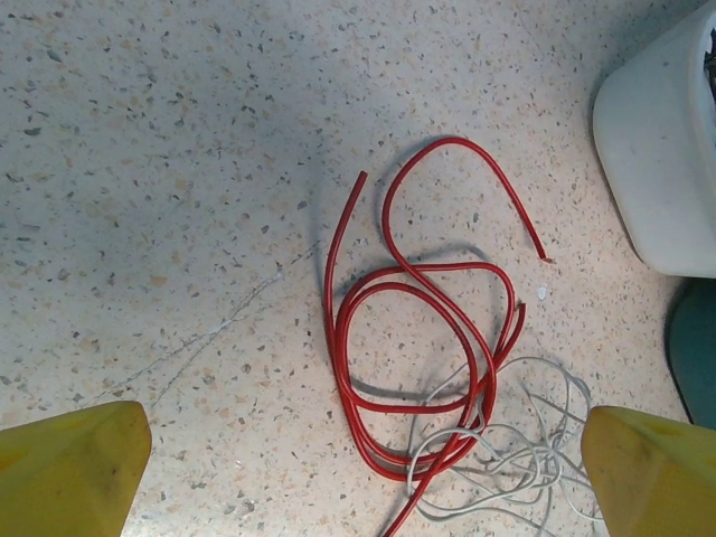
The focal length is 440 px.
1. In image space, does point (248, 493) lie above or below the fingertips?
In the photo, point (248, 493) is below the fingertips.
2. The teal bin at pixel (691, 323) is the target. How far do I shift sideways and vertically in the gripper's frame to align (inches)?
To center the teal bin at pixel (691, 323) on the tool axis, the gripper moves 8.7 in to the right and 3.6 in down.
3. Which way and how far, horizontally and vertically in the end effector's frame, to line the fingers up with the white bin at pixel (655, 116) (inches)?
You'd move 6.1 in to the right and 1.6 in up.
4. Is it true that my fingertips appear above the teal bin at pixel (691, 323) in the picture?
No.
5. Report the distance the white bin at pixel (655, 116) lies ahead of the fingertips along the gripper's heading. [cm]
Looks like 17.6 cm.
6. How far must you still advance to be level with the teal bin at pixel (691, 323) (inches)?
7.0 in more.
